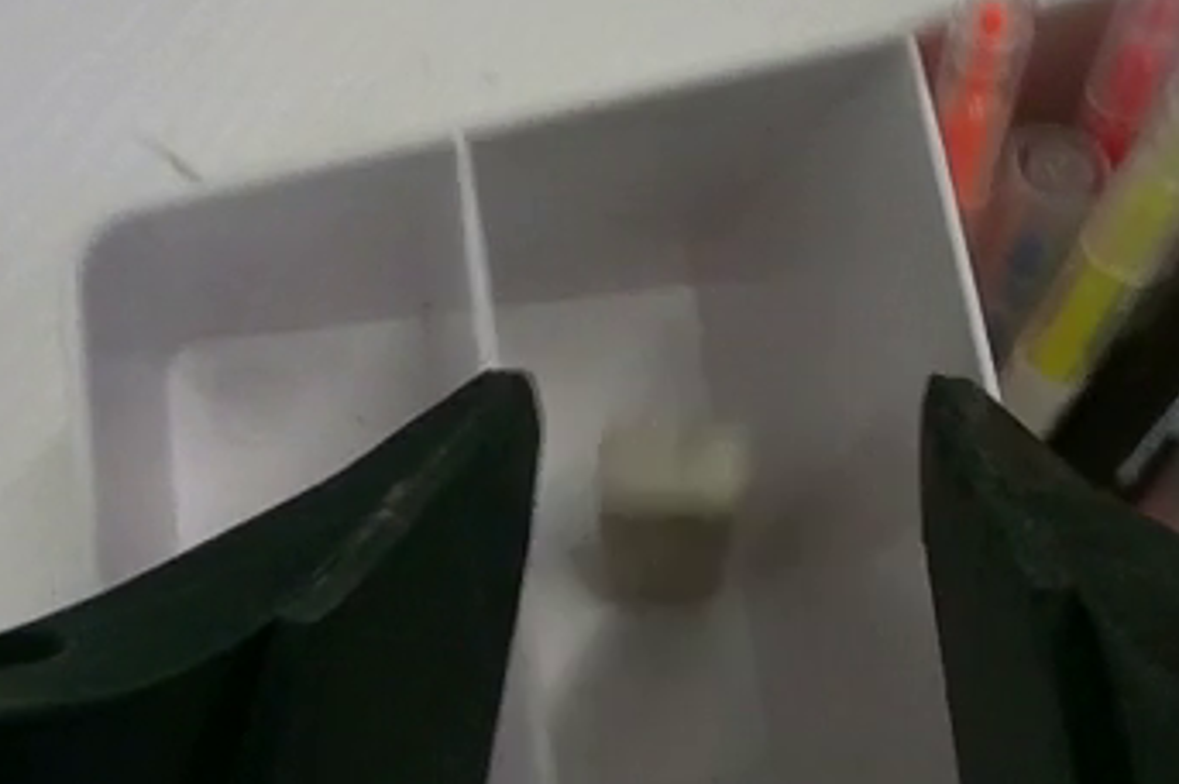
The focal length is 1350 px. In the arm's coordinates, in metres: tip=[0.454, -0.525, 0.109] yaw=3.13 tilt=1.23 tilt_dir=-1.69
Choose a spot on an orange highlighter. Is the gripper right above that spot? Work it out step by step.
Orange highlighter: at (991, 29)
Where the gripper would land: (603, 508)
Gap right in the image ≈ 0.024 m
Gap up in the image ≈ 0.037 m
Image right, in the arm's axes = (cos(yaw), sin(yaw)) = (cos(3.13), sin(3.13)) = (-1.000, 0.012)
Image up, in the arm's axes = (-sin(yaw), cos(yaw)) = (-0.012, -1.000)
Move = gap right · image right + gap up · image up = 0.024 · (-1.000, 0.012) + 0.037 · (-0.012, -1.000) = (-0.024, -0.037) m
New position = tip + move = (0.454, -0.525) + (-0.024, -0.037) = (0.430, -0.562) m
Length of the move = √((-0.024)² + (-0.037)²) = 0.044 m
Lined up (within 0.02 m)? 0.044 ≥ 0.02, so no
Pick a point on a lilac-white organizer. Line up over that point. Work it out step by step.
Lilac-white organizer: at (723, 771)
Where the gripper would land: (603, 508)
Gap right in the image ≈ 0.024 m
Gap up in the image ≈ -0.043 m
Image right, in the arm's axes = (cos(yaw), sin(yaw)) = (cos(3.13), sin(3.13)) = (-1.000, 0.012)
Image up, in the arm's axes = (-sin(yaw), cos(yaw)) = (-0.012, -1.000)
Move = gap right · image right + gap up · image up = 0.024 · (-1.000, 0.012) + (-0.043) · (-0.012, -1.000) = (-0.023, 0.043) m
New position = tip + move = (0.454, -0.525) + (-0.023, 0.043) = (0.431, -0.482) m
Length of the move = √((-0.023)² + 0.043²) = 0.049 m
Lined up to begin with (within 0.02 m)? 0.049 ≥ 0.02, so no
